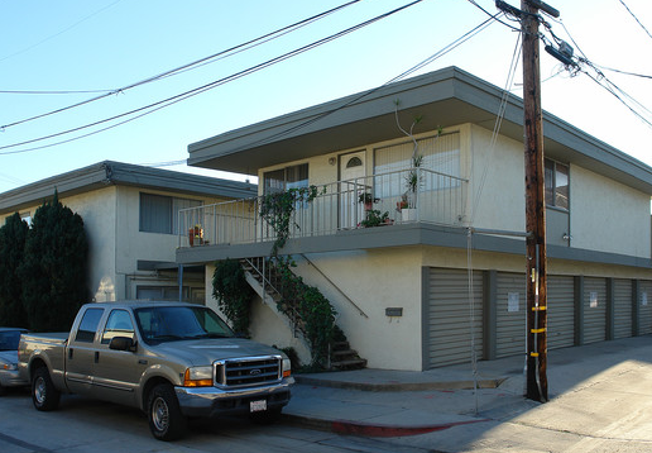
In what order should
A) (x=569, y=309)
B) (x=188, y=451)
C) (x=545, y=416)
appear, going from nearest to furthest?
(x=188, y=451) → (x=545, y=416) → (x=569, y=309)

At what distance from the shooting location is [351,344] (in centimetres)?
1498

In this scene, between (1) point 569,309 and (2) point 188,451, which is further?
(1) point 569,309

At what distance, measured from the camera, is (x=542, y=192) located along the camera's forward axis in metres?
10.9

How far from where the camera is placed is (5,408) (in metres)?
11.8

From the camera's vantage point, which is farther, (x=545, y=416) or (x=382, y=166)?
(x=382, y=166)

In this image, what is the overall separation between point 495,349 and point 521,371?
6.74ft

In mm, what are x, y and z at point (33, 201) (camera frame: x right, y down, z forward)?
(-10784, -908, 24426)

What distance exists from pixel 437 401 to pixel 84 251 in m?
14.8

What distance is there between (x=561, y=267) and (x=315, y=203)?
718 centimetres

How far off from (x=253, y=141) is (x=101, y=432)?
361 inches

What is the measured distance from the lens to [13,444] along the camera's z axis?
342 inches

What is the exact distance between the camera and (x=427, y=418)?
32.0 feet

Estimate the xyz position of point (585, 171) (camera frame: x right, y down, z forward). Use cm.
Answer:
(780, -165, 2013)

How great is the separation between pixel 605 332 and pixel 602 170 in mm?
5145

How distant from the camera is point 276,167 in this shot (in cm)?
1927

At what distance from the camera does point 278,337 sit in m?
16.7

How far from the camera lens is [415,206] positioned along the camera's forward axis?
13.9m

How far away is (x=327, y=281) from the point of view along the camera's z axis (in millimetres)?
15638

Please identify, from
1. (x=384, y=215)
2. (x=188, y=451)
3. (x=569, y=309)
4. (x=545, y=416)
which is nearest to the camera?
(x=188, y=451)

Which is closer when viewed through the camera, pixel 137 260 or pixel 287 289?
pixel 287 289

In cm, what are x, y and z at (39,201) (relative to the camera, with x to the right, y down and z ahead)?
(-1046, -90, 2421)

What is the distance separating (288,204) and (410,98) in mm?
3981
